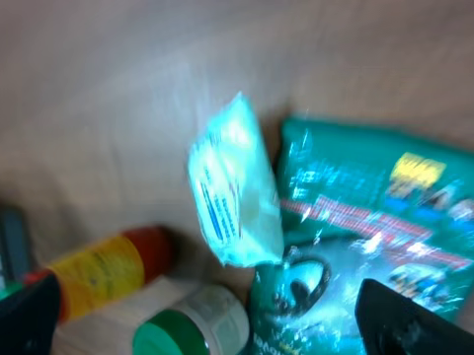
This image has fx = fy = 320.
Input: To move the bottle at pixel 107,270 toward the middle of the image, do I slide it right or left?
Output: Right
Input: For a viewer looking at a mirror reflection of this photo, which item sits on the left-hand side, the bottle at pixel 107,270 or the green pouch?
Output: The green pouch
